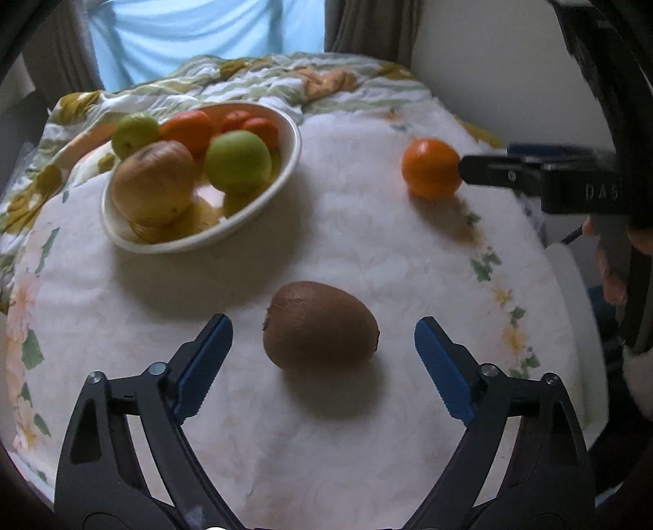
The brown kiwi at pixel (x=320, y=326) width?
Just about 6.3 cm.
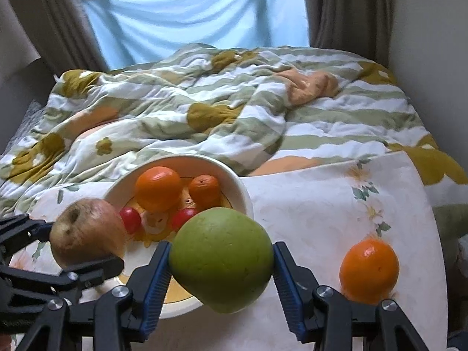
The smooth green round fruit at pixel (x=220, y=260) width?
Just about 4.9 cm.
